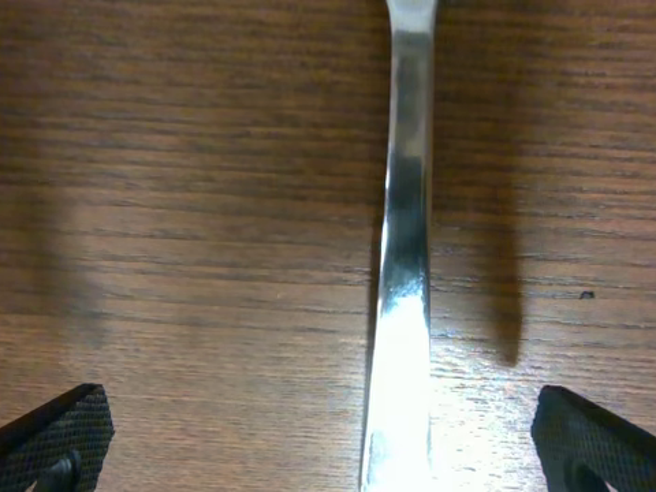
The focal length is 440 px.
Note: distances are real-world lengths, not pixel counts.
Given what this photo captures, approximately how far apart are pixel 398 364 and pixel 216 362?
45 mm

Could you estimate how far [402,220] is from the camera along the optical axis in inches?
3.75

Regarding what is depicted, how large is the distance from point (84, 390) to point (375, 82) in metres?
0.084

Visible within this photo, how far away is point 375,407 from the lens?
109 millimetres

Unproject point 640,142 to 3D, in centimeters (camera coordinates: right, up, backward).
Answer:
(6.4, 2.1, -9.1)

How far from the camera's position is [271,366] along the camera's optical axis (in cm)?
11.1

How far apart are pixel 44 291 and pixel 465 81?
0.108 meters

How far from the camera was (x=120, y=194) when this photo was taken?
98 millimetres

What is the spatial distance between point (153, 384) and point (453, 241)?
8.3 cm

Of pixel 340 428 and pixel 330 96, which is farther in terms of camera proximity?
pixel 340 428

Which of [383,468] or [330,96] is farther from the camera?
[383,468]

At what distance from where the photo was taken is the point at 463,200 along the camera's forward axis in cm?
9.6

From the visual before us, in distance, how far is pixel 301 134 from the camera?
9.2 cm

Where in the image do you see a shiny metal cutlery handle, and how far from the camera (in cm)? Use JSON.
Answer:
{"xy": [397, 274], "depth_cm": 9.8}

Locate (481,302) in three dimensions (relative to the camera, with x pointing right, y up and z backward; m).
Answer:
(0.036, -0.013, -0.104)

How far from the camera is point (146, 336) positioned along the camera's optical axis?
110mm

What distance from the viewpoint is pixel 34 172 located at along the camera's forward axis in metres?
0.096
